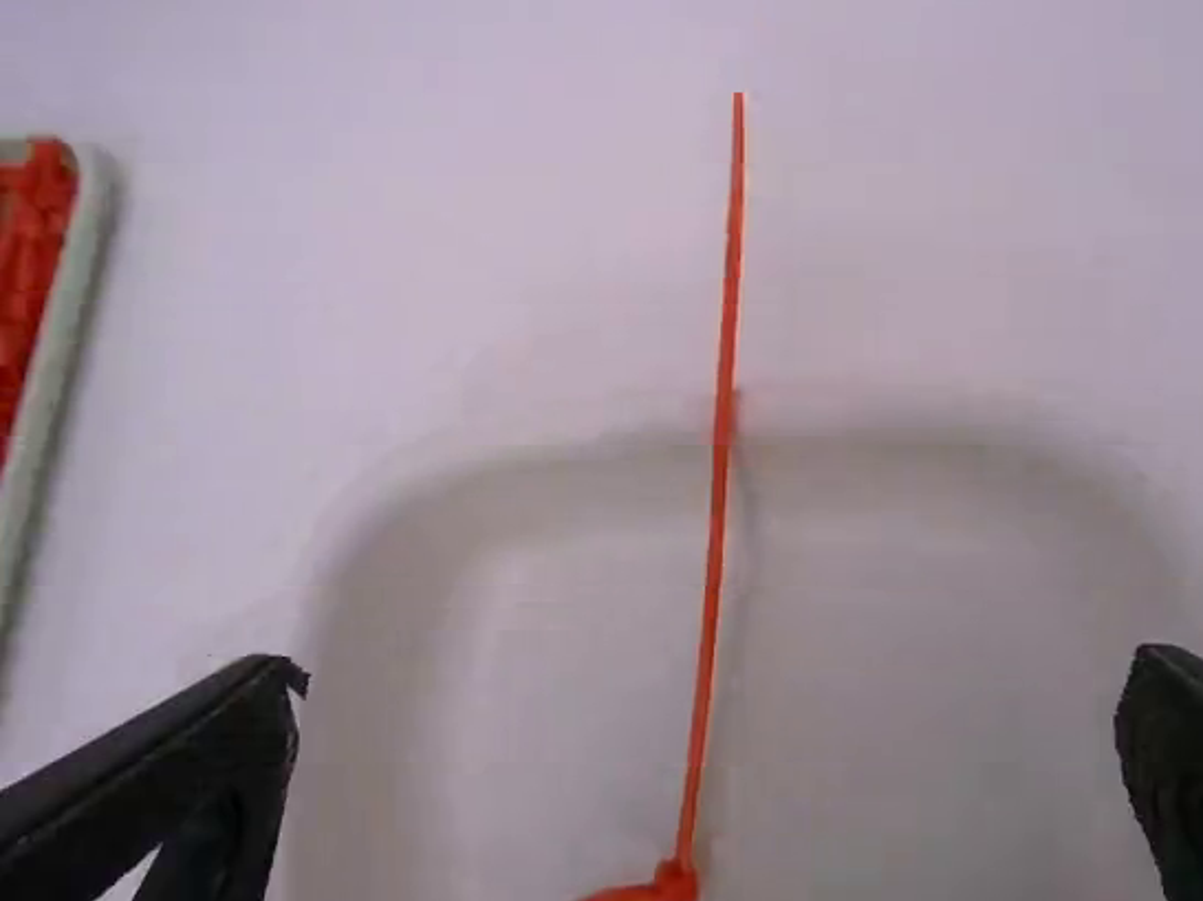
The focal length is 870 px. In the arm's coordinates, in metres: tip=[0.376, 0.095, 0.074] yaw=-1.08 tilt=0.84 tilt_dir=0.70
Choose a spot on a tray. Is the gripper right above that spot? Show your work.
Tray: pixel (62, 342)
Where the gripper would land: (824, 705)
Error right in the picture ≈ -0.235 m
Error up in the picture ≈ 0.109 m
Picture right, in the arm's axes = (cos(yaw), sin(yaw)) = (cos(-1.08), sin(-1.08)) = (0.471, -0.882)
Picture up, in the arm's axes = (-sin(yaw), cos(yaw)) = (0.882, 0.471)
Move = error right × picture right + error up × picture up = -0.235 × (0.471, -0.882) + 0.109 × (0.882, 0.471) = (-0.015, 0.259) m
Goal = tip + move = (0.376, 0.095) + (-0.015, 0.259) = (0.361, 0.354) m
Length of the move = √((-0.015)² + 0.259²) = 0.259 m
Lined up (within 0.02 m)? 0.259 ≥ 0.02, so no
